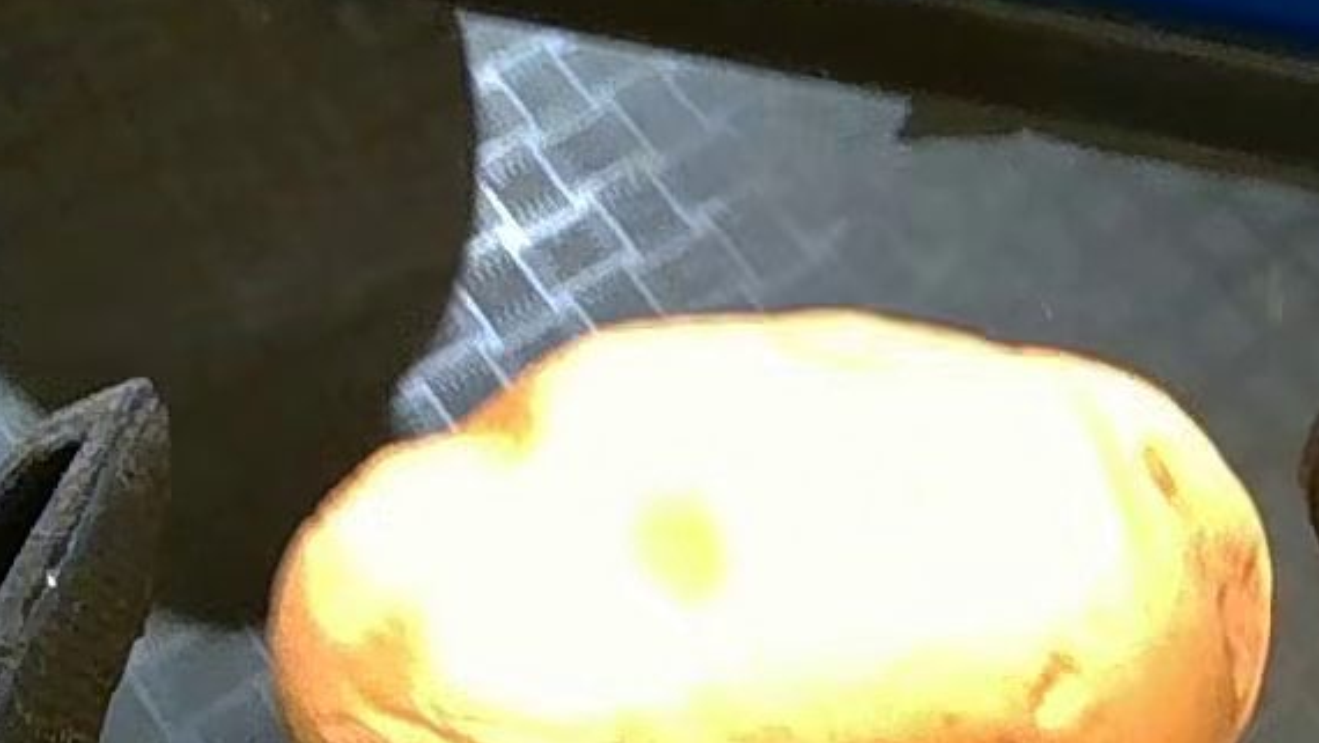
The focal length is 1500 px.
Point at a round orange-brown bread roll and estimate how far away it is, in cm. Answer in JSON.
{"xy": [774, 635], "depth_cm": 11.2}
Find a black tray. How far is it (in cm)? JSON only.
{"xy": [86, 114], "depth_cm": 18.4}
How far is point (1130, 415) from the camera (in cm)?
12.3
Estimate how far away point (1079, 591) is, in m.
0.11
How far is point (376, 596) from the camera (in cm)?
11.5
